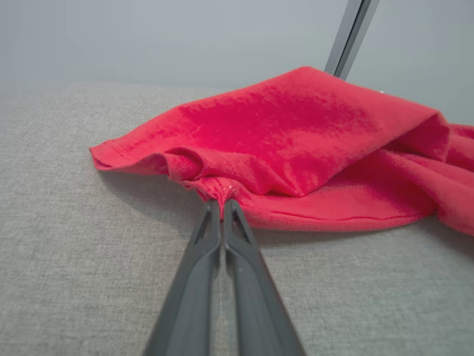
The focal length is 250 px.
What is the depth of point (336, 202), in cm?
15.0
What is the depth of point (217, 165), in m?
0.131
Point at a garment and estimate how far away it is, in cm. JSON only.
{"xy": [336, 157], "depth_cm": 14.1}
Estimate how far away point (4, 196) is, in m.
0.151
